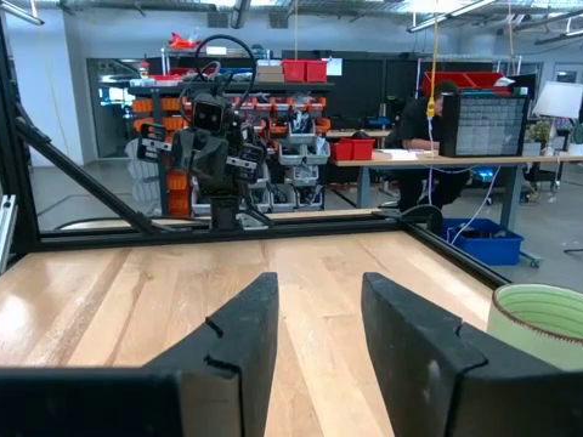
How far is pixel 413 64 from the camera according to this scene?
474.2 centimetres

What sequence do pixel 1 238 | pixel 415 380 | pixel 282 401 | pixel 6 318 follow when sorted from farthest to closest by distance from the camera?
1. pixel 1 238
2. pixel 6 318
3. pixel 282 401
4. pixel 415 380

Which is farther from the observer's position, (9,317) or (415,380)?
(9,317)

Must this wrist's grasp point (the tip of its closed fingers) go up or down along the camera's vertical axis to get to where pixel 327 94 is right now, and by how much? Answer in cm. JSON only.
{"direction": "up", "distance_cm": 74.6}

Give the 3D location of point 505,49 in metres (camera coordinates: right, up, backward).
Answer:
(2.788, 2.207, -5.179)

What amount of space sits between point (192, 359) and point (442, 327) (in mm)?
45

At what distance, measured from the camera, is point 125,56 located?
5.106 m

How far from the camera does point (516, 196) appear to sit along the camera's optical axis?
2.855 metres

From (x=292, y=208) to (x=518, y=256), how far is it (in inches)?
61.82

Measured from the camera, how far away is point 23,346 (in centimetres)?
41.8

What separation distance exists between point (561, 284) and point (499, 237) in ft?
1.493

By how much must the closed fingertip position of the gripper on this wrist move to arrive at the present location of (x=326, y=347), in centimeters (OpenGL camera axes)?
(3.0, -12.1, -31.6)

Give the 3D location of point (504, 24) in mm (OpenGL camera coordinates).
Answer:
(2737, 2492, -5112)

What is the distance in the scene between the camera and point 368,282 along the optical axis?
0.101 meters

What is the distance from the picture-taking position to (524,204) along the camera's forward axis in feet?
13.723

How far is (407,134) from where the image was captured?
292.2cm

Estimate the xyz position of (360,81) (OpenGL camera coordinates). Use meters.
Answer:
(0.800, 1.600, -4.637)

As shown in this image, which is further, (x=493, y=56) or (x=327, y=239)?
(x=493, y=56)

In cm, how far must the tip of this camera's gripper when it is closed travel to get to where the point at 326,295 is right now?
44.0

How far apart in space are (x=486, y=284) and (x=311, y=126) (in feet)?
5.937

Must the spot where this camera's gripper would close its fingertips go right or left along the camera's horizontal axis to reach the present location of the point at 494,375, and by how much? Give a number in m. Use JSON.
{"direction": "right", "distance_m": 0.021}

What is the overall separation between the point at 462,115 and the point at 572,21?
4129 mm

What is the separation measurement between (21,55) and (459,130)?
209.22 inches

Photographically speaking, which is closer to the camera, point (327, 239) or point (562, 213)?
point (327, 239)

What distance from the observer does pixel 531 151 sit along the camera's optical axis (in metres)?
2.553

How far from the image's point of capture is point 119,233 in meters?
0.745

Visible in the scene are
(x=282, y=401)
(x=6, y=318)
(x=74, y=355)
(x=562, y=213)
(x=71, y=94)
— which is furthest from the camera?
(x=71, y=94)
